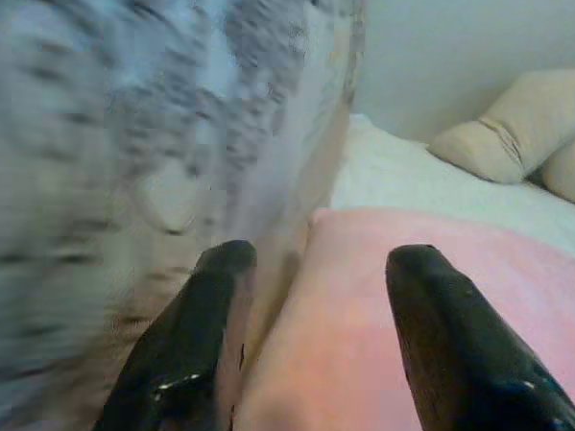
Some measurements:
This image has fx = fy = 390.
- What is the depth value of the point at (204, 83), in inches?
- 5.2 in.
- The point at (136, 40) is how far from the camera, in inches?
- 3.5 in.
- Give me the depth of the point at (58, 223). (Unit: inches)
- 2.8 in.
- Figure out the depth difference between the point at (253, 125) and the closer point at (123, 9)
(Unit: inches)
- 4.5 in.
